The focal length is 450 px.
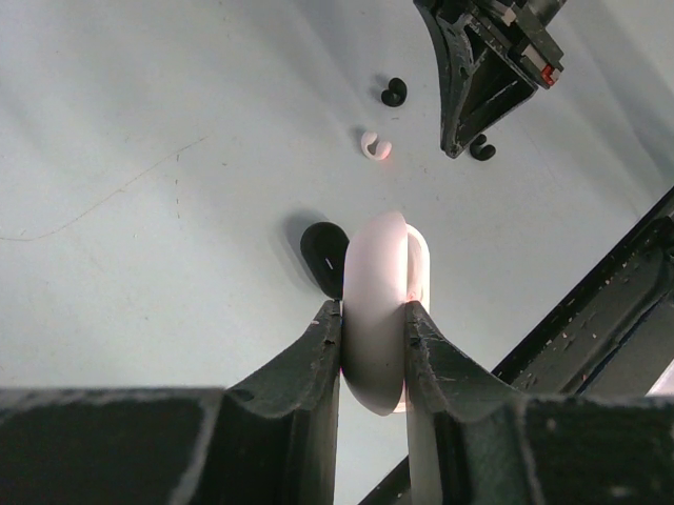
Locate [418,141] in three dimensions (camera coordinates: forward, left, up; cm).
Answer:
(42.5, -7.8, 10.5)

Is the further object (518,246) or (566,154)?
(566,154)

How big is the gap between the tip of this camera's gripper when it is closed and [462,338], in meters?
0.283

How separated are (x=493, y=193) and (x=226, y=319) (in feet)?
0.906

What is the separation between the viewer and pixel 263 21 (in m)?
0.403

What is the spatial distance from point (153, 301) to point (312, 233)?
5.02 inches

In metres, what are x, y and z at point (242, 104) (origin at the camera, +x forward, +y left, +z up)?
(0.387, 0.077, 0.123)

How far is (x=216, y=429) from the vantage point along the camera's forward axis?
42 millimetres

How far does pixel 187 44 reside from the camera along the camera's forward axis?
0.382m

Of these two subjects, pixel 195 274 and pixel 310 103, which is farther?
pixel 310 103

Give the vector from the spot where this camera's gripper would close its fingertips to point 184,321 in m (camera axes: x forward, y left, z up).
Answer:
(0.201, 0.125, -0.032)

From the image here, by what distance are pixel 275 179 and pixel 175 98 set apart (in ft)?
0.327

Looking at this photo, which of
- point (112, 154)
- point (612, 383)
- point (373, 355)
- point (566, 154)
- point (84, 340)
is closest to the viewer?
point (373, 355)

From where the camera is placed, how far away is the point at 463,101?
309 millimetres

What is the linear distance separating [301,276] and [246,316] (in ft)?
0.175

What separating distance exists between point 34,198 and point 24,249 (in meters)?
0.037

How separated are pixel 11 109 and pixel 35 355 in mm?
174

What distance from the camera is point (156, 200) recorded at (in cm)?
35.8

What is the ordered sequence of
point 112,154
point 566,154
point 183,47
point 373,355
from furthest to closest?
point 566,154
point 183,47
point 112,154
point 373,355

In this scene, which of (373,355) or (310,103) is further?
(310,103)

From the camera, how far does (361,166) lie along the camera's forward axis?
0.406 meters

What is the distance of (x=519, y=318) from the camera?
0.425 meters

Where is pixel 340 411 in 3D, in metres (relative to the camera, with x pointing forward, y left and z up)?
(0.368, -0.004, -0.129)

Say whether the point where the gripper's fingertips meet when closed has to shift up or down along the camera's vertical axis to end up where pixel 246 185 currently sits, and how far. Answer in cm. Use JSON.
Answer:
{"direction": "up", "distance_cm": 7.4}

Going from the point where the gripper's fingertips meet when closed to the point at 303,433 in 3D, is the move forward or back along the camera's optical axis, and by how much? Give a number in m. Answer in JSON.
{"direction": "back", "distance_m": 0.078}

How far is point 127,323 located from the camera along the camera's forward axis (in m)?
0.340

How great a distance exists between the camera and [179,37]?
1.252ft
